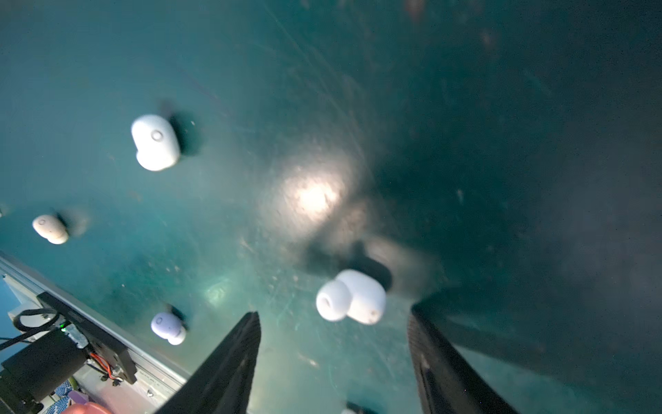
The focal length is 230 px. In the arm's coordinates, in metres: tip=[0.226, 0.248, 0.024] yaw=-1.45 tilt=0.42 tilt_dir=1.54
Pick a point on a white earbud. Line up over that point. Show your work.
White earbud: at (351, 297)
Spot straight below the gripper: (342, 296)
Error right in the picture ≈ 0.008 m
Error up in the picture ≈ 0.015 m
Picture right, in the arm's axes = (cos(yaw), sin(yaw)) = (cos(-1.45), sin(-1.45)) = (0.121, -0.993)
Picture up, in the arm's axes = (-sin(yaw), cos(yaw)) = (0.993, 0.121)
Move = error right * picture right + error up * picture up = 0.008 * (0.121, -0.993) + 0.015 * (0.993, 0.121) = (0.016, -0.006) m
Target = tip + move = (0.226, 0.248) + (0.016, -0.006) = (0.242, 0.242) m
Distance to move = sqrt(0.016^2 + (-0.006)^2) = 0.017 m
Already lined up (within 0.02 m)? 0.017 < 0.02, so yes
